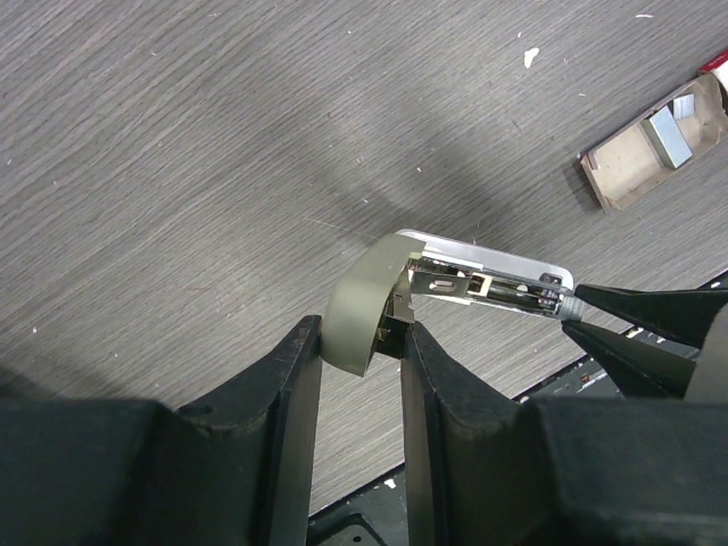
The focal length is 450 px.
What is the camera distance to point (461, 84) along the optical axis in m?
0.24

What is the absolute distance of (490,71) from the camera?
0.24 metres

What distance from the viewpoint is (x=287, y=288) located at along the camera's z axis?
0.26m

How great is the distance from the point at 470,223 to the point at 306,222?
96 mm

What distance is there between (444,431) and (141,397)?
26.8 cm

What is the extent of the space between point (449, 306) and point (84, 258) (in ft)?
0.70

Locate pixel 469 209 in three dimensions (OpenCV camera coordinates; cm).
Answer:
(6.1, -3.8, 26.1)

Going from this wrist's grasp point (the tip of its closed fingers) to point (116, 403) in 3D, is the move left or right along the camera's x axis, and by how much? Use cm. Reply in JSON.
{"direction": "left", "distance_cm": 1.7}

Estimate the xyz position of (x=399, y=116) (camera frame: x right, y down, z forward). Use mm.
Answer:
(19, -85, 239)

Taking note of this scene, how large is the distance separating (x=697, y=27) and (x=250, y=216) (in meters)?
0.27

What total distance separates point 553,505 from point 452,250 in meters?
0.19

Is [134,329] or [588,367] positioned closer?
[134,329]

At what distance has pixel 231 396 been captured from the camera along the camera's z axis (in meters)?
0.08

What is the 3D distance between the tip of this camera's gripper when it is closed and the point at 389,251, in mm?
33

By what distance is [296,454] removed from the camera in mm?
83

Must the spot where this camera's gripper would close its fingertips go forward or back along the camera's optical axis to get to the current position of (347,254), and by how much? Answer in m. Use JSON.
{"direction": "forward", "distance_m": 0.112}

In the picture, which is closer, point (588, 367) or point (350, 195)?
point (350, 195)

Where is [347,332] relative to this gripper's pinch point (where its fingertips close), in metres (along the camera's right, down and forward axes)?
(-0.002, -0.001, -0.026)

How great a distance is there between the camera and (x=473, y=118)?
24.4 centimetres

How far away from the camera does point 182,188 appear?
238 millimetres

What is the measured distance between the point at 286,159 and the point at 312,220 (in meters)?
0.04

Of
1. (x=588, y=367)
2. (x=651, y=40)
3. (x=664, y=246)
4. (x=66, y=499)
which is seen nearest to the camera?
(x=66, y=499)

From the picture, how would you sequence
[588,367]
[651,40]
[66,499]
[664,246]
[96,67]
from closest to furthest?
[66,499], [96,67], [651,40], [664,246], [588,367]

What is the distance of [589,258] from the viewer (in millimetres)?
281

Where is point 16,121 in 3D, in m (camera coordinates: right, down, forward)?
(-0.172, -0.076, 0.218)

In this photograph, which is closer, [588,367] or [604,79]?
[604,79]

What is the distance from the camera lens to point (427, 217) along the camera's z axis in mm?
260
